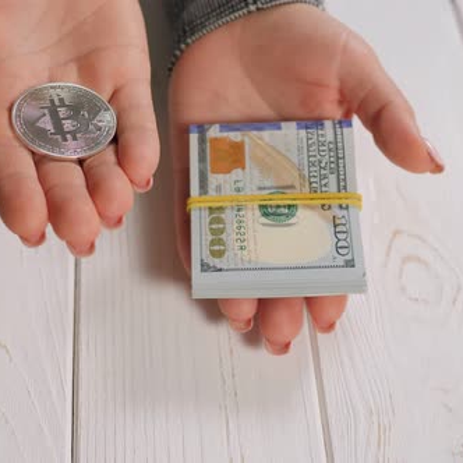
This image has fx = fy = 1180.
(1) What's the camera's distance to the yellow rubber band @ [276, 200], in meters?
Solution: Roughly 0.461 m from the viewpoint.
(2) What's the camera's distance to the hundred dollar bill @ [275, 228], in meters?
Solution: Roughly 0.456 m from the viewpoint.
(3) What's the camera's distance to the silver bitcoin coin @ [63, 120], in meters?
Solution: Roughly 0.461 m from the viewpoint.
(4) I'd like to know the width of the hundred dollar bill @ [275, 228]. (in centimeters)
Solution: That'd be about 6.6 cm.
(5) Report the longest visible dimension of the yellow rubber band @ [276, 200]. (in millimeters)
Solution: Best guess, 68 mm.
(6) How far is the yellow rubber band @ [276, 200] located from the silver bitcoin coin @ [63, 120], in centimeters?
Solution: Roughly 8.9 cm.
